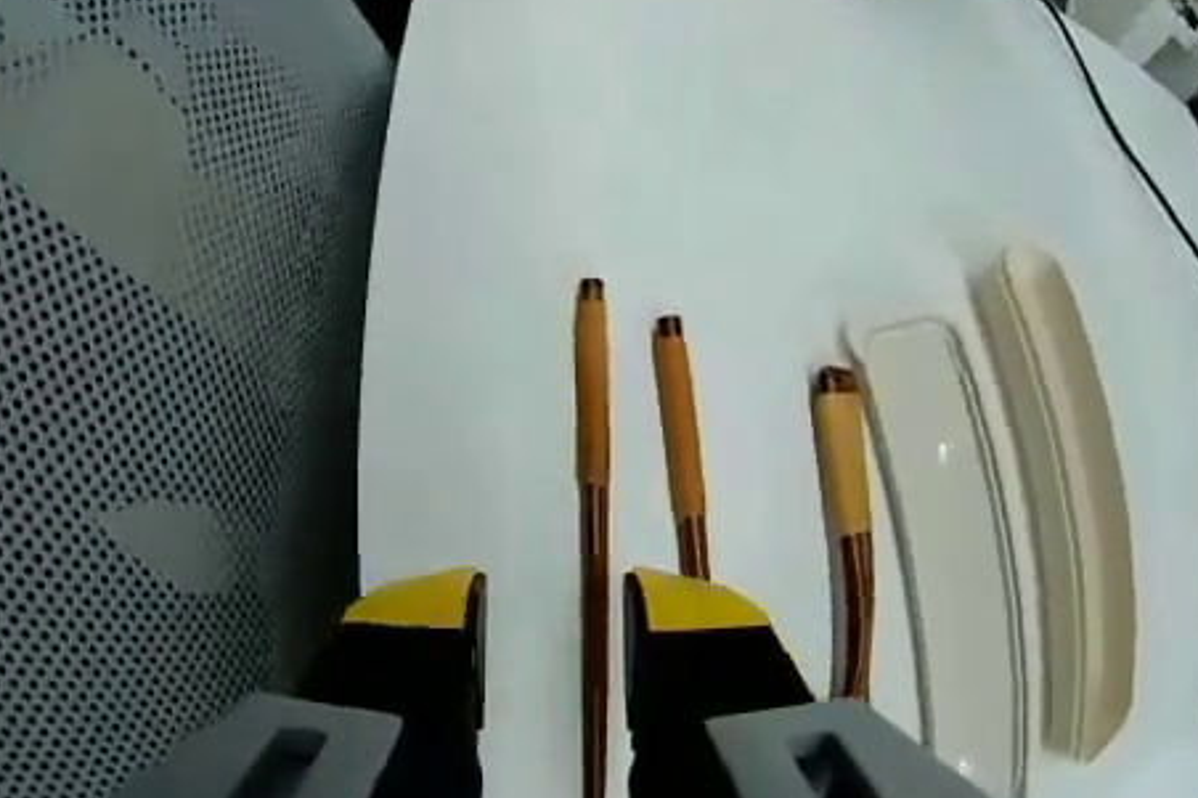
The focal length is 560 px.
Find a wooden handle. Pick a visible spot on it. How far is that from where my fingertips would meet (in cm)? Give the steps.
Where the fingertips would meet: pixel (589, 554), depth: about 12.8 cm
Wooden handle: pixel (595, 308), depth: about 17.3 cm
Ahead = object depth - fingertip depth = 17.3 - 12.8 = 4.5 cm
Right of the fingertips: about 0.5 cm
Down from the fingertips: about -6.0 cm
Distance = sqrt(ahead^2 + right^2 + down^2) = sqrt(4.5^2 + 0.5^2 + (-6.0)^2) = 7.5 cm
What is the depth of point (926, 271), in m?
0.191
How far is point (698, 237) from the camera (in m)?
0.188
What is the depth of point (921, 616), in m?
0.138
